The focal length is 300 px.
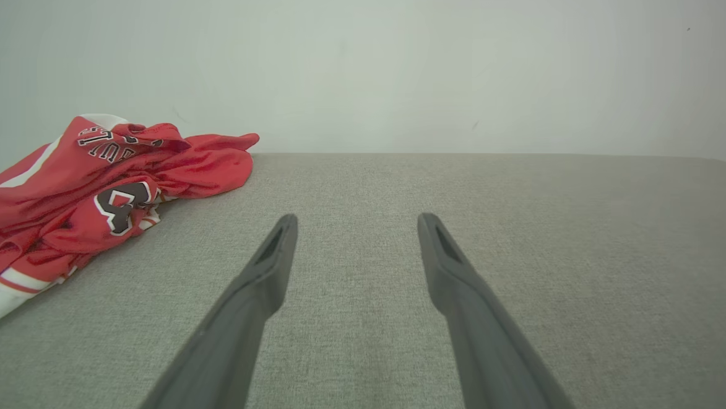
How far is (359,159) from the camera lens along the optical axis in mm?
428

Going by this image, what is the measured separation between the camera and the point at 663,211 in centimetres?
32.1

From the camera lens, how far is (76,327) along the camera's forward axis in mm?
189

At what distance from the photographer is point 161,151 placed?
289 millimetres

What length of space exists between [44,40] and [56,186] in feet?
1.708

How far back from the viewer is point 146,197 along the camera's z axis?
26.0 centimetres

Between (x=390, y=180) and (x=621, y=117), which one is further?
(x=621, y=117)

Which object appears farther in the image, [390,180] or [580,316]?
[390,180]

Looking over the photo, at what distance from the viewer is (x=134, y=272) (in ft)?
0.756

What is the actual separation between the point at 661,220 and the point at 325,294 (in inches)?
13.94

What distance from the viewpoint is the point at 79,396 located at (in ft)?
0.507

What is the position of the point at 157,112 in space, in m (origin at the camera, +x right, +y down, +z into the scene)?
(-0.401, -0.180, 0.565)

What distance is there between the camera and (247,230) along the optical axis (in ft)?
0.901

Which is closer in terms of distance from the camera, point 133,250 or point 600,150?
point 133,250

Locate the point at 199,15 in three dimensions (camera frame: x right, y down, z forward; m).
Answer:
(-0.279, -0.324, 0.497)

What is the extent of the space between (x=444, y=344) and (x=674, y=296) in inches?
7.62

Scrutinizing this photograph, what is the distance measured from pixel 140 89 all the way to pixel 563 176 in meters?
0.722
